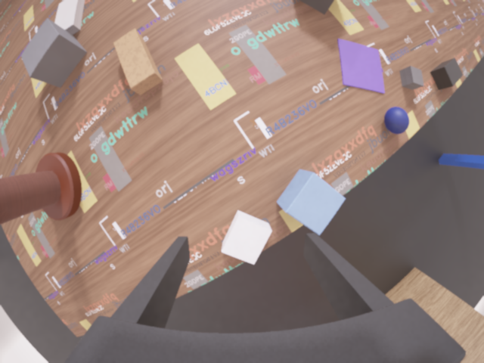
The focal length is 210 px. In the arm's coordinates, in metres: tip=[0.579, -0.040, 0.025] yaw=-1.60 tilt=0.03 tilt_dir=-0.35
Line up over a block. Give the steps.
Block: at (246, 237)
Where the gripper would land: (244, 221)
Gap right in the image ≈ 0.002 m
Gap up in the image ≈ -0.018 m
Image right, in the arm's axes = (cos(yaw), sin(yaw)) = (cos(-1.60), sin(-1.60)) = (-0.029, -1.000)
Image up, in the arm's axes = (-sin(yaw), cos(yaw)) = (1.000, -0.029)
Move = gap right × image right + gap up × image up = 0.002 × (-0.029, -1.000) + (-0.018) × (1.000, -0.029) = (-0.018, -0.001) m
Target = tip + move = (0.579, -0.040) + (-0.018, -0.001) = (0.561, -0.041) m
Length of the move = √((-0.018)² + (-0.001)²) = 0.018 m
Already lined up (within 0.02 m)? 0.018 < 0.02, so yes
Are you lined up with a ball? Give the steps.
Ball: at (396, 120)
Where the gripper would land: (244, 221)
Gap right in the image ≈ 0.174 m
Gap up in the image ≈ 0.106 m
Image right, in the arm's axes = (cos(yaw), sin(yaw)) = (cos(-1.60), sin(-1.60)) = (-0.029, -1.000)
Image up, in the arm's axes = (-sin(yaw), cos(yaw)) = (1.000, -0.029)
Move = gap right × image right + gap up × image up = 0.174 × (-0.029, -1.000) + 0.106 × (1.000, -0.029) = (0.101, -0.177) m
Target = tip + move = (0.579, -0.040) + (0.101, -0.177) = (0.680, -0.217) m
Length of the move = √(0.101² + (-0.177)²) = 0.204 m
Lined up (within 0.02 m)? 0.204 ≥ 0.02, so no
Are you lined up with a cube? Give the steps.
Cube: at (311, 200)
Where the gripper would land: (244, 221)
Gap right in the image ≈ 0.058 m
Gap up in the image ≈ 0.023 m
Image right, in the arm's axes = (cos(yaw), sin(yaw)) = (cos(-1.60), sin(-1.60)) = (-0.029, -1.000)
Image up, in the arm's axes = (-sin(yaw), cos(yaw)) = (1.000, -0.029)
Move = gap right × image right + gap up × image up = 0.058 × (-0.029, -1.000) + 0.023 × (1.000, -0.029) = (0.021, -0.059) m
Target = tip + move = (0.579, -0.040) + (0.021, -0.059) = (0.600, -0.099) m
Length of the move = √(0.021² + (-0.059)²) = 0.063 m
Lined up (within 0.02 m)? 0.063 ≥ 0.02, so no
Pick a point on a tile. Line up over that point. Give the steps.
Tile: at (361, 66)
Where the gripper would land: (244, 221)
Gap right in the image ≈ 0.147 m
Gap up in the image ≈ 0.175 m
Image right, in the arm's axes = (cos(yaw), sin(yaw)) = (cos(-1.60), sin(-1.60)) = (-0.029, -1.000)
Image up, in the arm's axes = (-sin(yaw), cos(yaw)) = (1.000, -0.029)
Move = gap right × image right + gap up × image up = 0.147 × (-0.029, -1.000) + 0.175 × (1.000, -0.029) = (0.171, -0.152) m
Target = tip + move = (0.579, -0.040) + (0.171, -0.152) = (0.750, -0.192) m
Length of the move = √(0.171² + (-0.152)²) = 0.229 m
Already lined up (within 0.02 m)? 0.229 ≥ 0.02, so no
